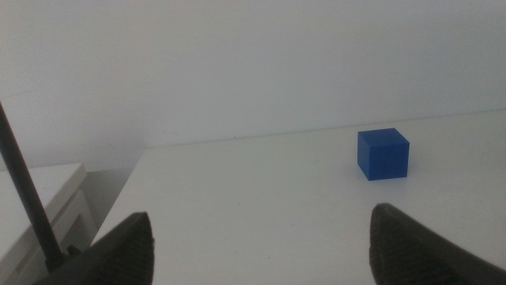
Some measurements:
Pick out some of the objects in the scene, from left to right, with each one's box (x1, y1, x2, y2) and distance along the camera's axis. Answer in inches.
black metal pole: [0, 102, 65, 272]; 15.2 in
white cabinet: [0, 164, 96, 285]; 16.6 in
blue cube: [357, 128, 410, 180]; 18.1 in

